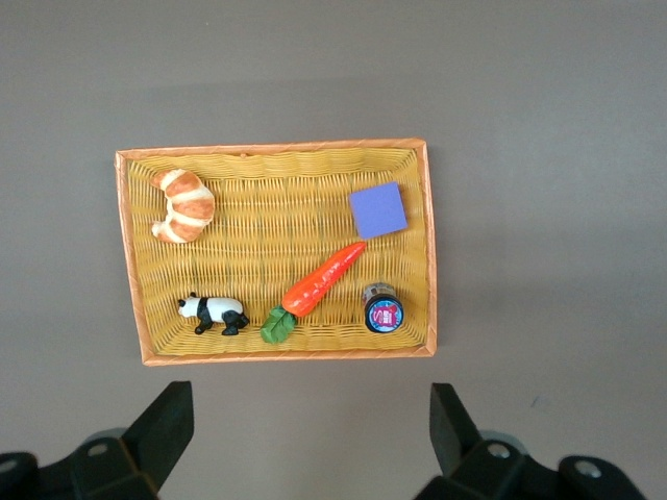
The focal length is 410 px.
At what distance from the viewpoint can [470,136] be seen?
56.3cm

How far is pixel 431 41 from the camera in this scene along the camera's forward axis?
54.7 cm

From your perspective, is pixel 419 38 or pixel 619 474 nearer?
pixel 619 474

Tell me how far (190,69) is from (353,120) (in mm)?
236

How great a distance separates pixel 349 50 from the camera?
549 mm

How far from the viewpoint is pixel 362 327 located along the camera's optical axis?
22.84 inches

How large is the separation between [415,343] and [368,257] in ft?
0.439

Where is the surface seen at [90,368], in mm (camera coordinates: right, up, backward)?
(-372, -172, -604)

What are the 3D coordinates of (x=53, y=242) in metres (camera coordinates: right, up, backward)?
(-0.411, 0.018, -0.580)

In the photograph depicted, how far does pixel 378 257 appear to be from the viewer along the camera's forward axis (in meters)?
0.576

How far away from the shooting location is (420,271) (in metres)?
0.538

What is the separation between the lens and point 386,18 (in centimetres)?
54.4

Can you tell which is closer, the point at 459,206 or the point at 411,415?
the point at 459,206

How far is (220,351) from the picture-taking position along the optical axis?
543 millimetres

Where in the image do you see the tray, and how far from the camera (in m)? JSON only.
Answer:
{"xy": [431, 240], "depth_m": 0.513}

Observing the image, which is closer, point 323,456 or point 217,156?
point 217,156

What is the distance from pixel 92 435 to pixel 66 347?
144mm

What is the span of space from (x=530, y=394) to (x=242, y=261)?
47.8 centimetres
